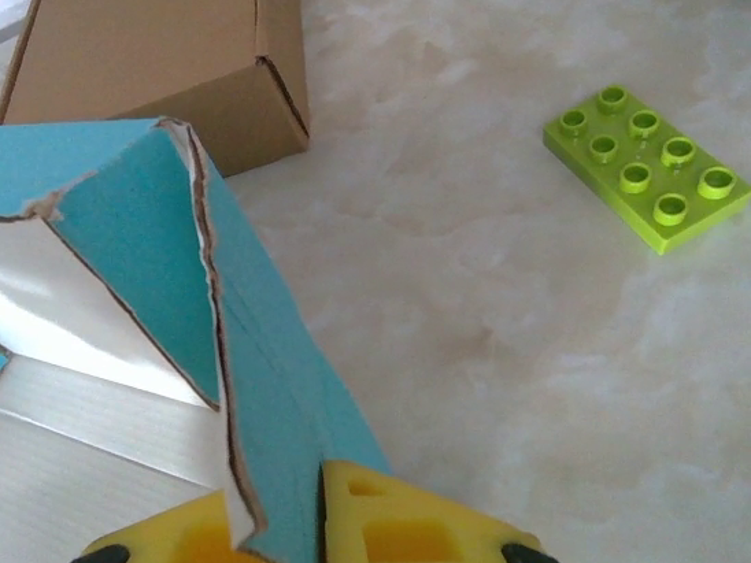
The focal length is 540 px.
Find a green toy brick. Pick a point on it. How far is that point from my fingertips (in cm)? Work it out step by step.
Where the fingertips would meet: pixel (316, 488), depth ~ 9.3 cm
Green toy brick: pixel (663, 184), depth ~ 17.7 cm
Ahead = object depth - fingertip depth = 17.7 - 9.3 = 8.4 cm
Right of the fingertips ~ 11.6 cm
Down from the fingertips ~ -6.9 cm
Straight-line distance = sqrt(ahead**2 + right**2 + down**2) = sqrt(8.4**2 + 11.6**2 + (-6.9)**2) = 15.9 cm
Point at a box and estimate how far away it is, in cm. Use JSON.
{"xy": [134, 33], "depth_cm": 26.1}
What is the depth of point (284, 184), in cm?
25.1
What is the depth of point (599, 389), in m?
0.166
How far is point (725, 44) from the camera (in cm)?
20.2
